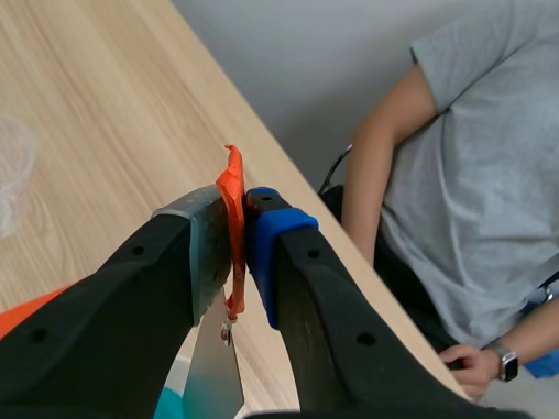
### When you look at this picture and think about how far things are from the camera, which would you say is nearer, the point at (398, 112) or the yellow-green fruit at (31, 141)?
Not in the image.

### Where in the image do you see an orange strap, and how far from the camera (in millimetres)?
(232, 220), 119 millimetres

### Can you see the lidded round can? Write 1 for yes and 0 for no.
0

